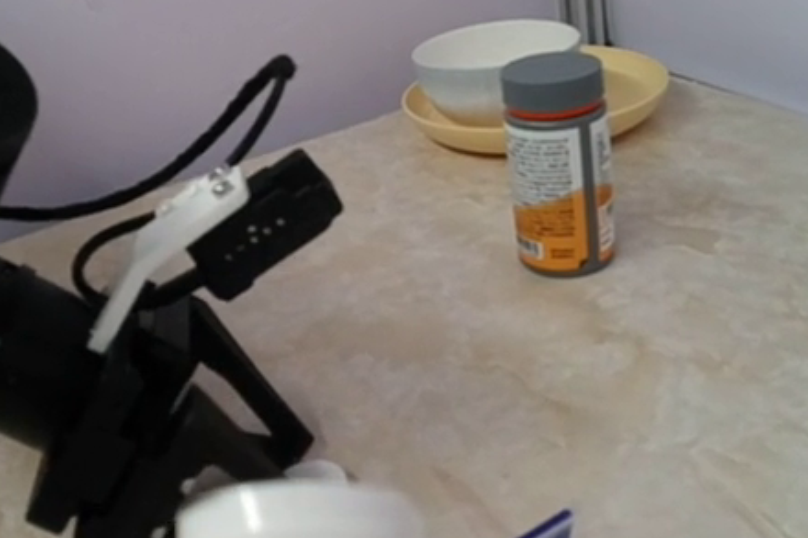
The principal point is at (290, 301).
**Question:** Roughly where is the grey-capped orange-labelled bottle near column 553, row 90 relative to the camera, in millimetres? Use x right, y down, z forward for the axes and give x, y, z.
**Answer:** (125, -100, 431)

